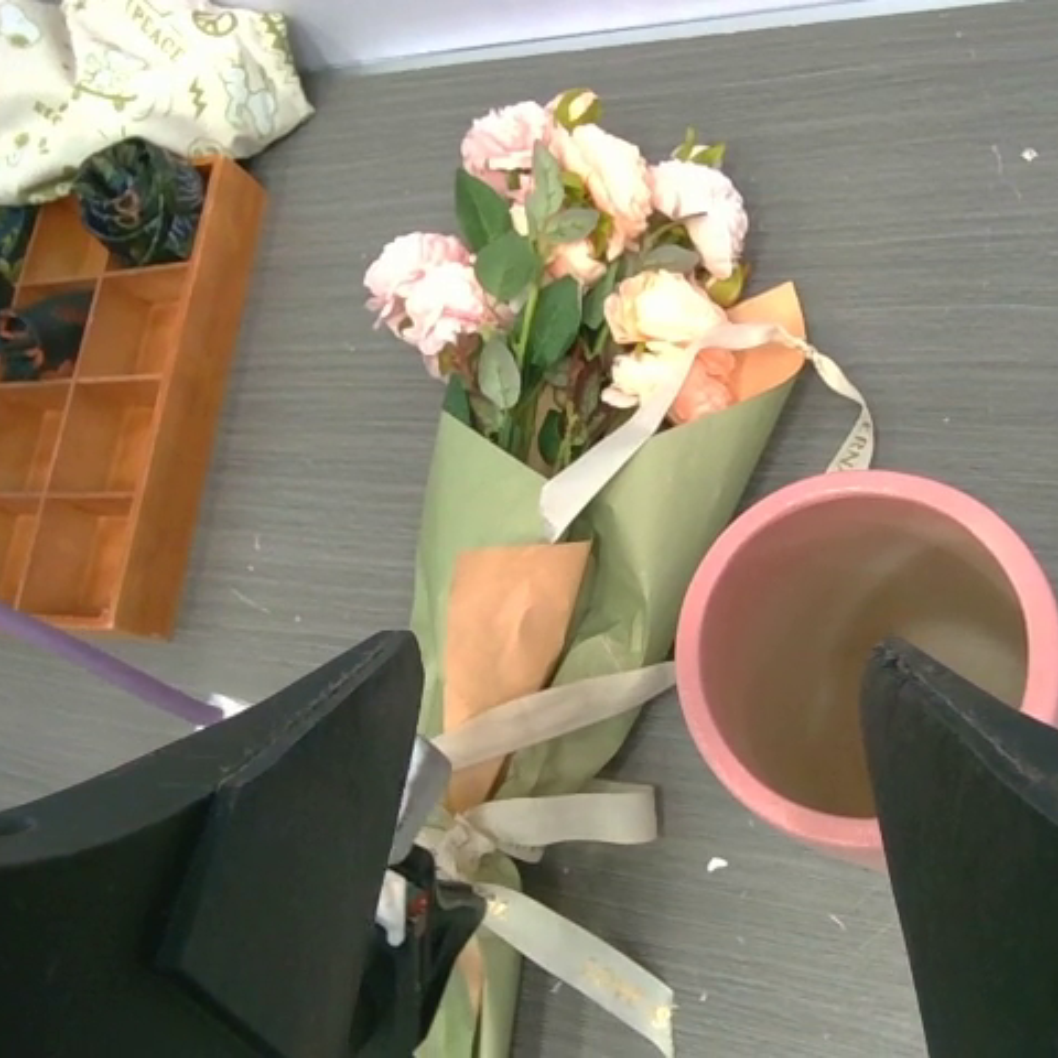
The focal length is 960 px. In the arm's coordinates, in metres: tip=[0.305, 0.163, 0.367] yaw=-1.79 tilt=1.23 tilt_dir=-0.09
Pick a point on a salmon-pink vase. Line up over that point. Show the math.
Salmon-pink vase: at (867, 556)
Going straight down, the gripper lands at: (772, 737)
Gap right in the image ≈ 0.026 m
Gap up in the image ≈ 0.047 m
Image right, in the arm's axes = (cos(yaw), sin(yaw)) = (cos(-1.79), sin(-1.79)) = (-0.217, -0.976)
Image up, in the arm's axes = (-sin(yaw), cos(yaw)) = (0.976, -0.217)
Move = gap right × image right + gap up × image up = 0.026 × (-0.217, -0.976) + 0.047 × (0.976, -0.217) = (0.040, -0.036) m
Target = tip + move = (0.305, 0.163) + (0.040, -0.036) = (0.345, 0.127) m
Length of the move = √(0.040² + (-0.036)²) = 0.054 m
Already lined up (within 0.02 m)? 0.054 ≥ 0.02, so no
